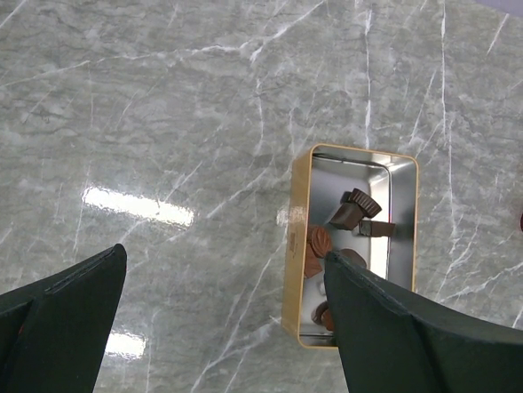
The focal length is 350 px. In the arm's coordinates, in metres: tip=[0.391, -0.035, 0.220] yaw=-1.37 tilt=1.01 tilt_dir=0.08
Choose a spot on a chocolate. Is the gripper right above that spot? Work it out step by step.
Chocolate: pixel (369, 206)
Spot straight below the gripper: (194, 257)
Offset right in the picture ≈ 0.177 m
Offset up in the picture ≈ 0.054 m
Picture right, in the arm's axes = (cos(yaw), sin(yaw)) = (cos(-1.37), sin(-1.37)) = (0.199, -0.980)
Picture up, in the arm's axes = (-sin(yaw), cos(yaw)) = (0.980, 0.199)
Move = offset right × picture right + offset up × picture up = 0.177 × (0.199, -0.980) + 0.054 × (0.980, 0.199) = (0.088, -0.163) m
Target = tip + move = (0.391, -0.035) + (0.088, -0.163) = (0.479, -0.198) m
Length of the move = √(0.088² + (-0.163)²) = 0.185 m
Lined up (within 0.02 m)? 0.185 ≥ 0.02, so no
